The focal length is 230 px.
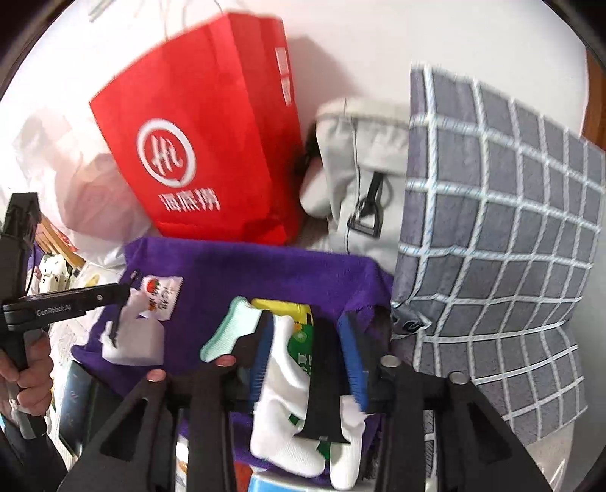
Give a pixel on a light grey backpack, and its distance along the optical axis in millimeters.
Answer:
(360,170), 196 millimeters

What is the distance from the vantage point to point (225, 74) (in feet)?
0.435

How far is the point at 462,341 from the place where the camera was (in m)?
0.170

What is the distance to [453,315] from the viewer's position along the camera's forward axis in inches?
6.39

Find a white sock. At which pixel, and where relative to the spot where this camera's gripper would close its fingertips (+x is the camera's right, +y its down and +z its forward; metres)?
(280,409), offset (-0.017, 0.053, -0.014)

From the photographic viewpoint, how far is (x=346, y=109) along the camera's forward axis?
16.2 cm

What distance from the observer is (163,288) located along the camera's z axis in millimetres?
262

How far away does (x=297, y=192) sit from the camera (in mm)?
276

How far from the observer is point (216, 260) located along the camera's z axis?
269 mm

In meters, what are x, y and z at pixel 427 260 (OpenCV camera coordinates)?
(0.080, 0.002, 0.141)

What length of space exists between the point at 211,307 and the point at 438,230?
9.32 inches

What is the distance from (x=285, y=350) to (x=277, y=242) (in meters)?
0.148

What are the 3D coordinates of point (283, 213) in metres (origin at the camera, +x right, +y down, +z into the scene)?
(-0.027, -0.048, 0.252)

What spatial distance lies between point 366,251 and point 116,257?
1.251 feet

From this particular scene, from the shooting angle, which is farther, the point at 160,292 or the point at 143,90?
the point at 160,292

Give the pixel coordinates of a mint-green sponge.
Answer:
[231,329]

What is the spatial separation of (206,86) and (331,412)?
23.6 centimetres

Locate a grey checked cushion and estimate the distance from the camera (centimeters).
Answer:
[504,235], 12.4 centimeters

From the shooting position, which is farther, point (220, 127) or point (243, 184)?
point (243, 184)

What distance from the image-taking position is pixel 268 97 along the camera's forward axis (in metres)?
0.175

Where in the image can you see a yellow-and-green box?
[299,326]

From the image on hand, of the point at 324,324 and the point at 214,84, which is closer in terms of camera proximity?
the point at 214,84
